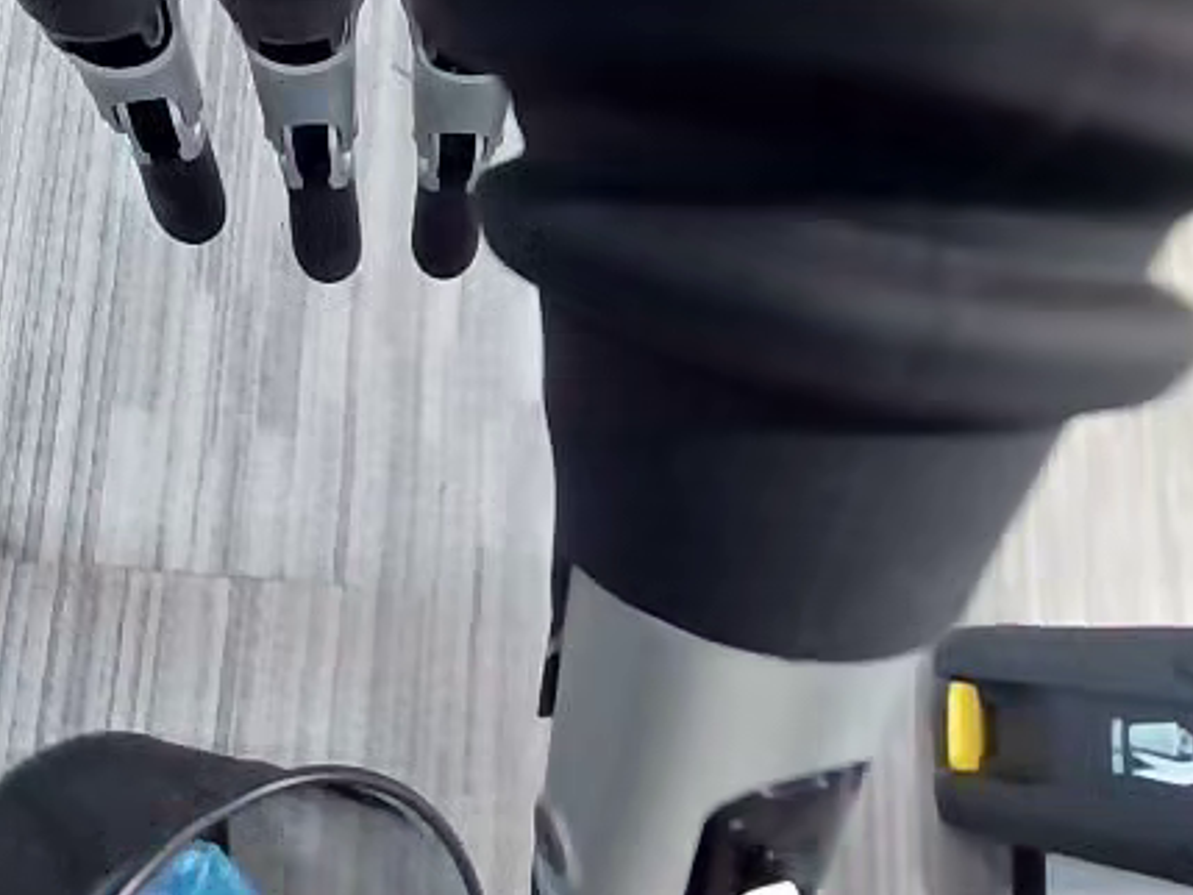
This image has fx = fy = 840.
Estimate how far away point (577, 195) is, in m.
0.06
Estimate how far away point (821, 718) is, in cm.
7.2
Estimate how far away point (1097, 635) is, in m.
1.09
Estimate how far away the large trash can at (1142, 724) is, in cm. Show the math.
True span ~ 29.1 cm
Endpoints: (1142, 629), (1142, 871)
Span in pixels = 871 - 629 = 242 px
Depth = focal length * true span / span in pixels = 840 * 29.1 / 242 = 101.0 cm
